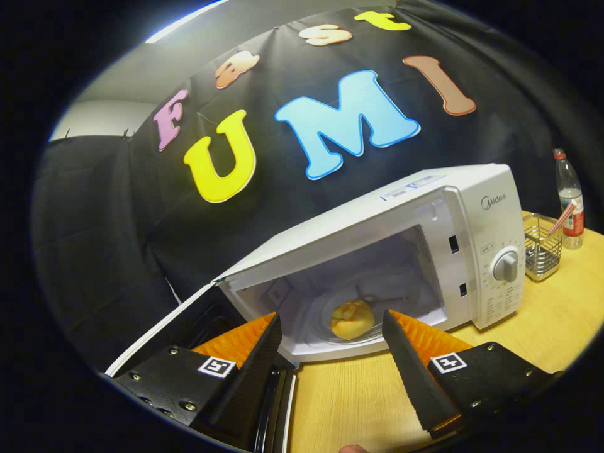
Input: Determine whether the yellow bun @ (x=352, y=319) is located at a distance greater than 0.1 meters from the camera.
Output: yes
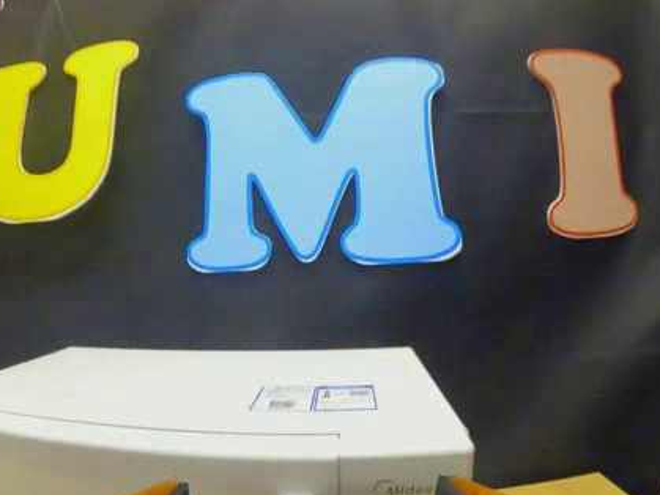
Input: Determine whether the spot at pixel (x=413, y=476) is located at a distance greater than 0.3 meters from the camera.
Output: no
